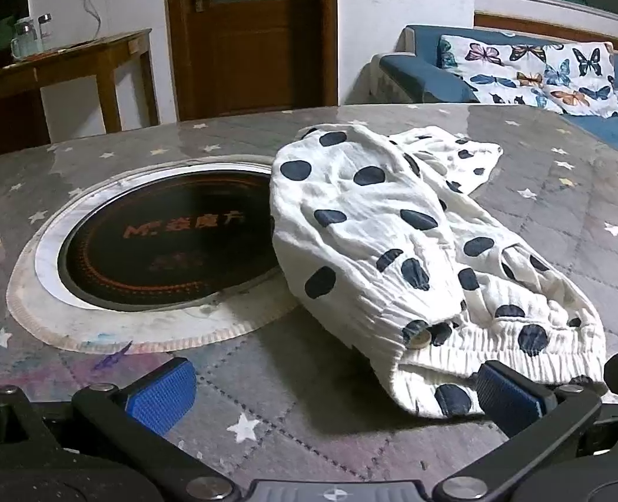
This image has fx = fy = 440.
Seen from the camera, point x=211, y=316 lies at a depth of 270 millimeters.
Seen from the camera, point x=30, y=93 lies at a depth of 2004 millimeters.
The depth of the spotted garment at pixel x=394, y=249 is 217 millimeters.
The distance between the camera and point x=610, y=100 comes out to 2000 millimeters.
